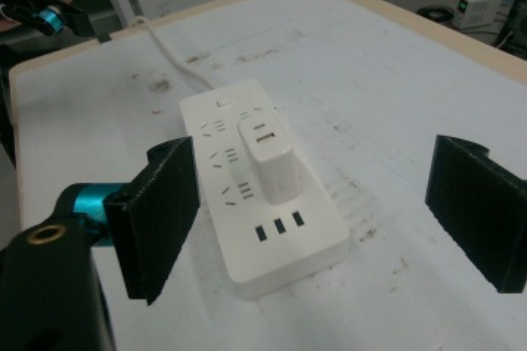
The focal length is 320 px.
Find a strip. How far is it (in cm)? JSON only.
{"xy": [229, 108], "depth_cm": 31.8}
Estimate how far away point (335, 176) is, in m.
0.289
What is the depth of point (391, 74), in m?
0.384
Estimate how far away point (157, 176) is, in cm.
8.4
